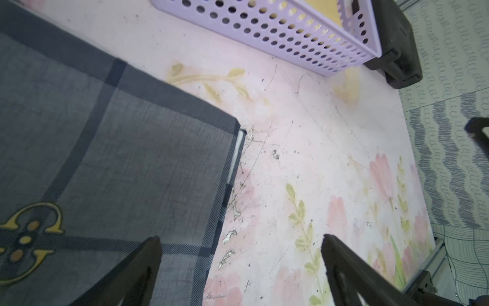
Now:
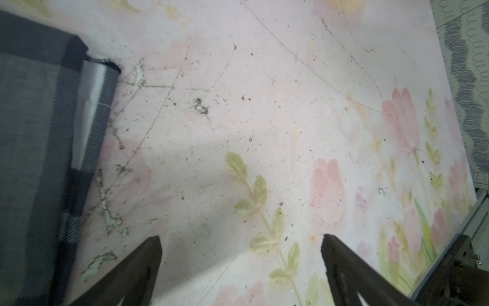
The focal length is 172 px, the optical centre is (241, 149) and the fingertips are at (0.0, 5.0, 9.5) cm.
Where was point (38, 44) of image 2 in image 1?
[227, 124]
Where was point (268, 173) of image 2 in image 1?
[305, 199]
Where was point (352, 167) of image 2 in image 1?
[351, 204]
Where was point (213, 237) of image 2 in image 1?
[278, 233]
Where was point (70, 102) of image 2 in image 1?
[232, 151]
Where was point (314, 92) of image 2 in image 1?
[330, 152]
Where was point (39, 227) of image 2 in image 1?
[215, 210]
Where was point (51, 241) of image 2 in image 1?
[218, 218]
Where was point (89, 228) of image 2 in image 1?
[227, 214]
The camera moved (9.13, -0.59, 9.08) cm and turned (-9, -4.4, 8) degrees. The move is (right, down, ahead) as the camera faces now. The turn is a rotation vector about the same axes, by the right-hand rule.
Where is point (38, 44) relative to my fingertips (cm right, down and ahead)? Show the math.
In image 1: (227, 124)
Lens distortion: small
With the camera's turn undone = (227, 124) rotated by (9, 4.4, -8) degrees = (235, 97)
Parallax in x = 235 - 38 = 197 px
Pixels from centre = 235 - 241 = -6 px
Depth = (focal length · move right - pixels from centre · move ahead) / parallax = (172 · 9.13 - (-6) · 9.08) / 197 = (1570.36 - (-54.48)) / 197 = 1624.84 / 197 = 8.2 cm
Right of the camera ≈ -9.8 cm
Down from the camera ≈ -4.7 cm
From the fingertips = (right, down, depth) - fingertips = (-9.8, -4.7, 8.2) - (0.0, 5.0, 9.5) = (-9.8, -9.7, -1.3) cm
Would closing now pinch that exact spot? no
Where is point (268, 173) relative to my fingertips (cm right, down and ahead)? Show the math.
In image 1: (305, 199)
Lens distortion: small
With the camera's turn undone = (305, 199) rotated by (9, 4.4, -8) degrees = (323, 162)
Parallax in x = 323 - 268 = 55 px
Pixels from centre = 323 - 241 = 82 px
Depth = (focal length · move right - pixels from centre · move ahead) / parallax = (172 · 9.13 - 82 · 9.08) / 55 = (1570.36 - 744.56) / 55 = 825.8 / 55 = 15.0 cm
Right of the camera ≈ 2.3 cm
Down from the camera ≈ 1.9 cm
From the fingertips = (right, down, depth) - fingertips = (2.3, 1.9, 15.0) - (0.0, 5.0, 9.5) = (2.3, -3.1, 5.5) cm
Would closing now pinch that exact spot? no
